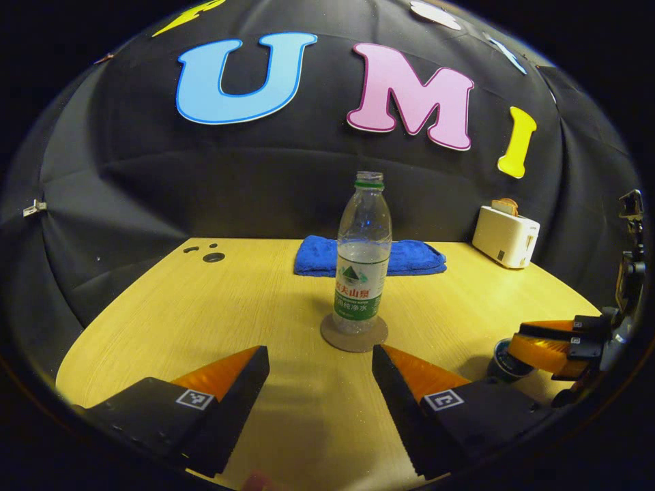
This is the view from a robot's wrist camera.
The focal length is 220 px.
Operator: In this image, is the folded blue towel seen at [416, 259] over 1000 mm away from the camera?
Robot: nope
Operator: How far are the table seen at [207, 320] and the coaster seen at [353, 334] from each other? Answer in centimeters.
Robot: roughly 21.3 cm
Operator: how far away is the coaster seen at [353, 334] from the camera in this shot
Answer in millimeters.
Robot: Roughly 269 mm from the viewpoint.
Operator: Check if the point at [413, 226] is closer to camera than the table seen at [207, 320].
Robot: nope
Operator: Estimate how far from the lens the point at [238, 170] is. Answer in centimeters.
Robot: 45.9 cm.
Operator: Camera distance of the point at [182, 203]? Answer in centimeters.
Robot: Maybe 48.0 cm.
